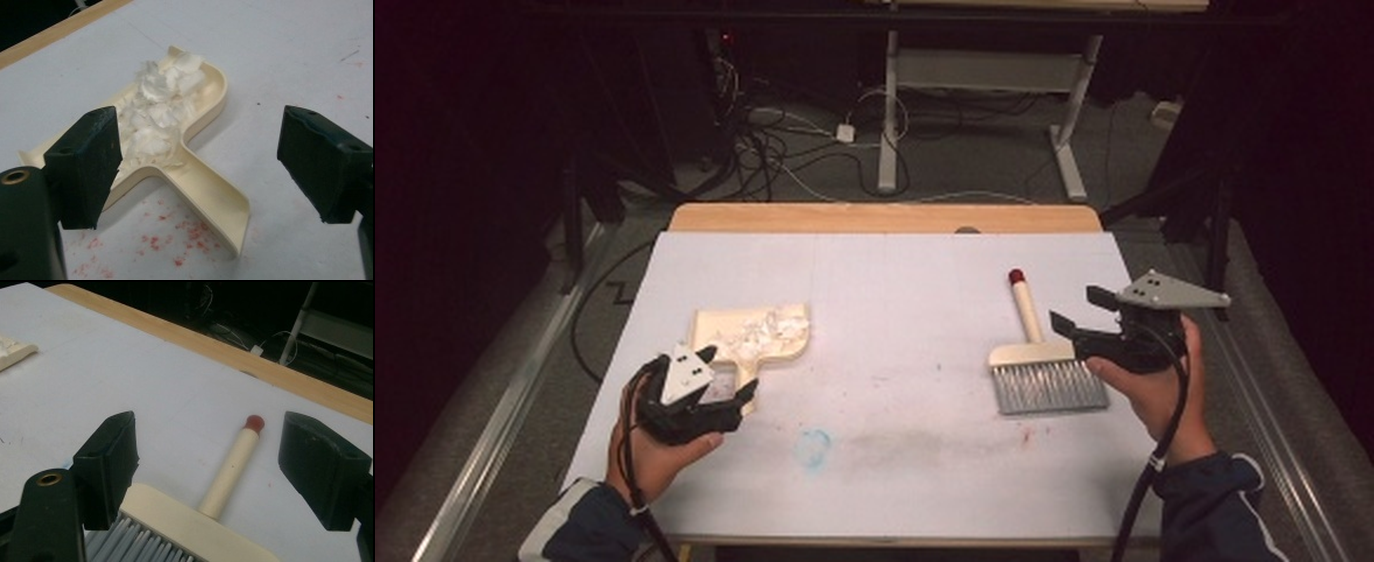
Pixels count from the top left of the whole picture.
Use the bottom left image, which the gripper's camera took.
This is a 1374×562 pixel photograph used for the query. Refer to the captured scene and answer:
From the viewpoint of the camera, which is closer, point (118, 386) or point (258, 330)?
point (118, 386)

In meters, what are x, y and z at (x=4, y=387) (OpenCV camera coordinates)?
(-0.236, -0.044, 0.327)

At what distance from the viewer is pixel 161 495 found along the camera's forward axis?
0.709 feet

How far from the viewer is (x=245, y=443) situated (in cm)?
27.5

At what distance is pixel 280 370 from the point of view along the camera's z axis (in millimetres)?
445

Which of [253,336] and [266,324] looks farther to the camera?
[253,336]

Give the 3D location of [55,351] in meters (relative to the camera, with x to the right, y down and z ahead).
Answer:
(-0.204, -0.110, 0.394)

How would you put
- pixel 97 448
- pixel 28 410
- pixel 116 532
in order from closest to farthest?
pixel 97 448, pixel 116 532, pixel 28 410

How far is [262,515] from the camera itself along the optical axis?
23.5cm

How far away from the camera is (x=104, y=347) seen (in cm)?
41.4

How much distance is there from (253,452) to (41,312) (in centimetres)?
46.7

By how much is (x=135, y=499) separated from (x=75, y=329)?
36.1 cm

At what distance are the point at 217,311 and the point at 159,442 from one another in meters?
1.83

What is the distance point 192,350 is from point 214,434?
0.713 ft

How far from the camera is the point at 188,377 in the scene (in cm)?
37.6

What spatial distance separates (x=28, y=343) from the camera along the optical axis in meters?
0.40

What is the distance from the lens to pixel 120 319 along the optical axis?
52.1cm

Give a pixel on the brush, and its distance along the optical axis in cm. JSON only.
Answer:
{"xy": [230, 469], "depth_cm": 25.7}
